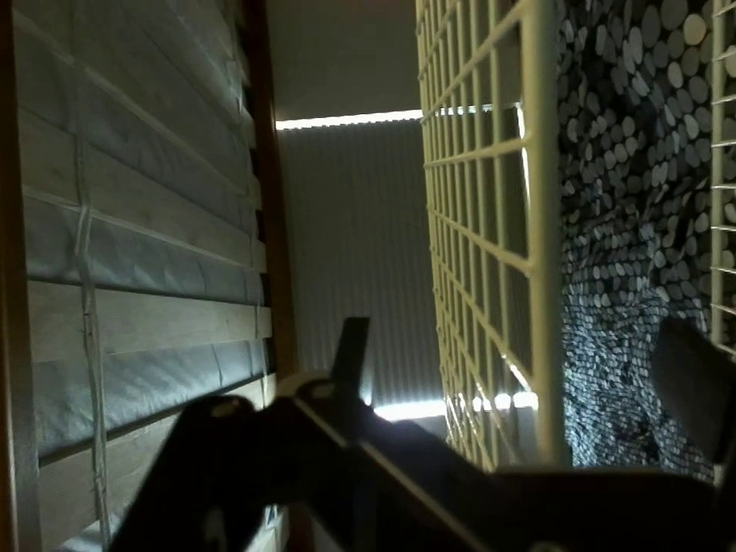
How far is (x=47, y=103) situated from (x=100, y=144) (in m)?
0.10

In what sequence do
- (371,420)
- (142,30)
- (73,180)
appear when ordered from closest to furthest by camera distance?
(371,420) < (73,180) < (142,30)

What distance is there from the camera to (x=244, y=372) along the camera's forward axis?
3.783ft

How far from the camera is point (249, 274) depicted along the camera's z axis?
125.9 centimetres

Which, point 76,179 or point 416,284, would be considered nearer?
point 76,179

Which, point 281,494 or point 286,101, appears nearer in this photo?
point 281,494

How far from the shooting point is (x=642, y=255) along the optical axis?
80.3 cm

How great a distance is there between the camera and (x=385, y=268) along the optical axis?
1.47 meters

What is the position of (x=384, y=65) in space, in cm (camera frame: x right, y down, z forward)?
(4.6, -56.5, 151.1)

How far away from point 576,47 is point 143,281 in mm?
821

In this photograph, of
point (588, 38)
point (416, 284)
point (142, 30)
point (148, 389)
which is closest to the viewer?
point (148, 389)

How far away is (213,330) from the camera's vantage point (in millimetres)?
976

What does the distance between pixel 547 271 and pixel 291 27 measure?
1.58 m

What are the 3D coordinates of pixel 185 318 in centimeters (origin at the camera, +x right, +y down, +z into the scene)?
(-26.8, 6.3, 85.2)

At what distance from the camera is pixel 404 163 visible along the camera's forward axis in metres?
1.49

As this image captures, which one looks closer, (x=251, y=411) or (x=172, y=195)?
(x=251, y=411)

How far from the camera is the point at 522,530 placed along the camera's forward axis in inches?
2.79

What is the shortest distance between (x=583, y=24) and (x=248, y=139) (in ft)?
2.56

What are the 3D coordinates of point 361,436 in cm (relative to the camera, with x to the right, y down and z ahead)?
(-0.1, 3.0, 10.4)

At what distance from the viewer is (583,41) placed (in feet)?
3.13

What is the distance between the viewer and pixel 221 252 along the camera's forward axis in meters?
1.04

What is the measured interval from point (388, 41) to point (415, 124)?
0.793 feet

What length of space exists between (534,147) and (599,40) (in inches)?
36.15
